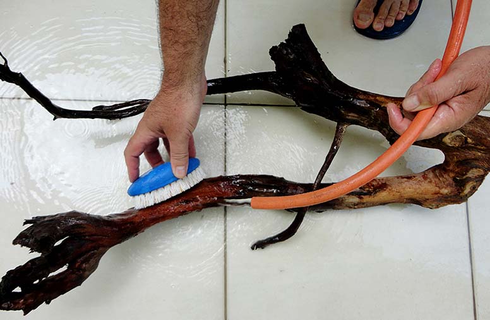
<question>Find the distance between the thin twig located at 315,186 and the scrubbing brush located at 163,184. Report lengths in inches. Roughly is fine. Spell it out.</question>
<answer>nine inches</answer>
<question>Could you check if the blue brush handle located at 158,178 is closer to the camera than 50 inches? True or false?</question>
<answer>true</answer>
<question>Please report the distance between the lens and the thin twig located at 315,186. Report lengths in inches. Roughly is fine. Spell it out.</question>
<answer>forty inches</answer>
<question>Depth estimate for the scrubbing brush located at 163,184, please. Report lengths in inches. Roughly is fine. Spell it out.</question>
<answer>thirty-eight inches</answer>
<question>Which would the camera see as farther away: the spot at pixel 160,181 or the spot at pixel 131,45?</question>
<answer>the spot at pixel 131,45</answer>
